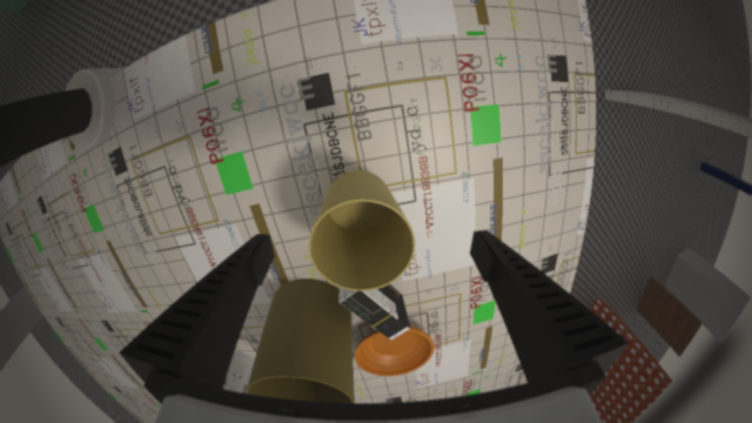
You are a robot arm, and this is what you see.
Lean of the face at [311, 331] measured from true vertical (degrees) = 0
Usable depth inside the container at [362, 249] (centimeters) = 8
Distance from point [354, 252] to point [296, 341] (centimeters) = 9
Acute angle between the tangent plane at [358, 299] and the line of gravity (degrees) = 89
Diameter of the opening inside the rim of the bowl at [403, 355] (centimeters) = 9
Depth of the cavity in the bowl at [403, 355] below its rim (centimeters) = 2
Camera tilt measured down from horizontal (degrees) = 66
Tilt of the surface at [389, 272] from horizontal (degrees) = 86
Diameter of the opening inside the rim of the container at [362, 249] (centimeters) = 7
